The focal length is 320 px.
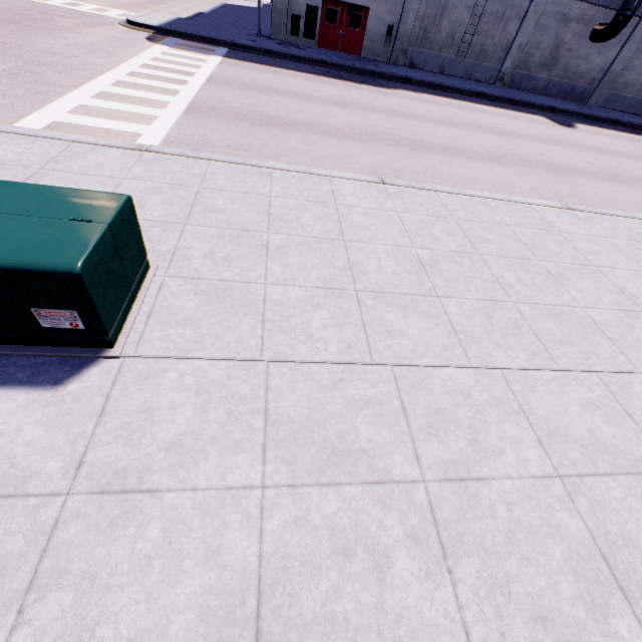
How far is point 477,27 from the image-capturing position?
68.9 feet

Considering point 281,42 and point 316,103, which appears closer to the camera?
point 316,103

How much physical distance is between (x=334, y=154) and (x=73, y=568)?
30.5ft

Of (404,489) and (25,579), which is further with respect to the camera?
(404,489)

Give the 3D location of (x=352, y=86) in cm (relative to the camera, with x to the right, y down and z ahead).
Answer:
(153, -1134, 1554)

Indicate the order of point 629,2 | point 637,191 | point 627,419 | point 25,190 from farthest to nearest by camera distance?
1. point 629,2
2. point 637,191
3. point 627,419
4. point 25,190

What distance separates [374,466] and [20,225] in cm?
369

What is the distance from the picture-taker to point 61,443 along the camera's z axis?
2.57 meters

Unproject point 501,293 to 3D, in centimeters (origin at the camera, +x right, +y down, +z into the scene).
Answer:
(284, -43, 505)

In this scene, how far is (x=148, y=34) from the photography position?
15.9m

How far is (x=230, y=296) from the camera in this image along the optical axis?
4.00 meters

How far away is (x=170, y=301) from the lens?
3783mm

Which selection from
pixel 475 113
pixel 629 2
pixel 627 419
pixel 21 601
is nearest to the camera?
pixel 21 601

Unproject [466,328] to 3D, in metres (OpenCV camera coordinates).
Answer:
(1.97, 0.10, 4.34)

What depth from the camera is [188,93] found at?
10344 mm

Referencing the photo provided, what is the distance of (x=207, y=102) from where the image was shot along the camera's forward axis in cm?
1003

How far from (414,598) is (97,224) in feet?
13.0

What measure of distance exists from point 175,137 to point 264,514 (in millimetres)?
8501

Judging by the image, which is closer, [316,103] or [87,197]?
[87,197]

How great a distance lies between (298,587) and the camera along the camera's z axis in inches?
87.0

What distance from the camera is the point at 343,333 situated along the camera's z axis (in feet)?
12.8

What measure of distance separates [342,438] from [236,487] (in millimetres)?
1005

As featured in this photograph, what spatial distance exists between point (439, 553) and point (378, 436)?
3.21 ft
